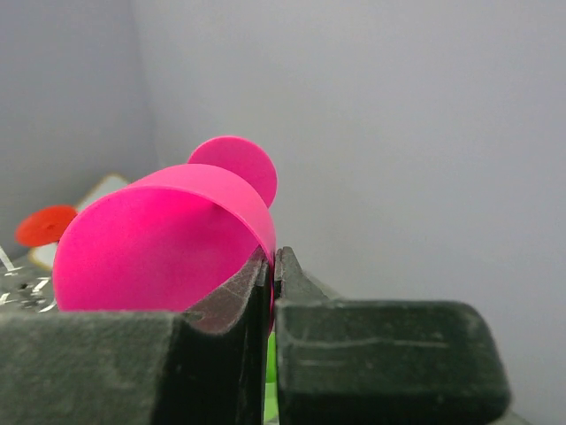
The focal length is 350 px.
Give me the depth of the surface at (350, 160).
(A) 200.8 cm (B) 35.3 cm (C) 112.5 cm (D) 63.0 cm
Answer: D
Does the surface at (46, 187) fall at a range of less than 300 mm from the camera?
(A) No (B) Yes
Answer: A
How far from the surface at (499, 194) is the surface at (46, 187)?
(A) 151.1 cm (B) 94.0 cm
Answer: B
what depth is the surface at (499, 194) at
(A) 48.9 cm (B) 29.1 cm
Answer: A
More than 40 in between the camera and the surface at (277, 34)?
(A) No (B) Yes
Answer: A
